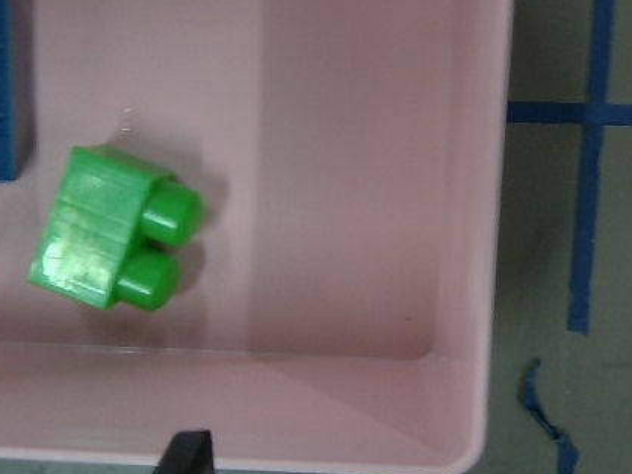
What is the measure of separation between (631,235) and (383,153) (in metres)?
0.12

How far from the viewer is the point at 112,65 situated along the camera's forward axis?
33.9 cm

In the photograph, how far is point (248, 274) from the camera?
34.4 cm

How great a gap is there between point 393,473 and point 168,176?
16.9 cm

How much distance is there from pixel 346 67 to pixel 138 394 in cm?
17.1

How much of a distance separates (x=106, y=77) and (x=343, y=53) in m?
0.11

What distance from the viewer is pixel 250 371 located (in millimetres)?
329

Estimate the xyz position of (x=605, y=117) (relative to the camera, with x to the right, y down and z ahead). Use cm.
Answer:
(13.7, -5.6, 31.7)

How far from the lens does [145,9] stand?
33.4 cm

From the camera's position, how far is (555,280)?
330 millimetres

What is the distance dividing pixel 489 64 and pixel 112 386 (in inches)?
8.05

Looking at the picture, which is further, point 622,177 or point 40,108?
point 40,108

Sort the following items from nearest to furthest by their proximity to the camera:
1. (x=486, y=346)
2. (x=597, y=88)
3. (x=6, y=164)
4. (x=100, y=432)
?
(x=486, y=346) → (x=100, y=432) → (x=597, y=88) → (x=6, y=164)

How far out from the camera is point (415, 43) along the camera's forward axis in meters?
0.32

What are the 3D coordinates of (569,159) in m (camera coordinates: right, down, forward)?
(0.120, -0.036, 0.322)

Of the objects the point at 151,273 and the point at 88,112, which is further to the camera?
the point at 88,112

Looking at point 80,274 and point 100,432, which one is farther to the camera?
point 80,274

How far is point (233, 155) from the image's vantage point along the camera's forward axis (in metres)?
0.34

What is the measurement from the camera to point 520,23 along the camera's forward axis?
31.6cm

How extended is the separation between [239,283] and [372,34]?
5.34 inches

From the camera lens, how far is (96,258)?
0.32 m

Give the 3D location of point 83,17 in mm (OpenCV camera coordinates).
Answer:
(-111, -105, 338)

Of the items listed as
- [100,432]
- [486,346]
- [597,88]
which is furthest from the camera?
[597,88]
